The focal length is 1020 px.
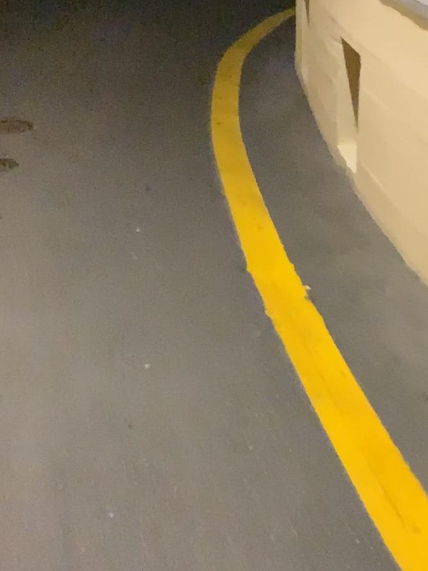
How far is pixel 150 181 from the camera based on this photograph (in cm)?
441

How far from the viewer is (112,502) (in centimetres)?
242

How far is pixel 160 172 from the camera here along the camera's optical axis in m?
4.51

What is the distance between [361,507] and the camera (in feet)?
7.76

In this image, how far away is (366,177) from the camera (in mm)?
4044

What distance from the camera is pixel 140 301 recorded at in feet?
11.0

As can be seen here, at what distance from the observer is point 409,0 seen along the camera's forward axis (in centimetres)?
332

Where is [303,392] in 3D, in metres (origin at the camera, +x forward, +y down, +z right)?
(2.82, 0.30, 0.25)

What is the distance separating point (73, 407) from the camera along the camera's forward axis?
280 cm

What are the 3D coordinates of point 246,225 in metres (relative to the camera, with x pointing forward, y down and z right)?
(3.55, -0.21, 0.11)

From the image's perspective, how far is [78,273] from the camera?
11.7 ft
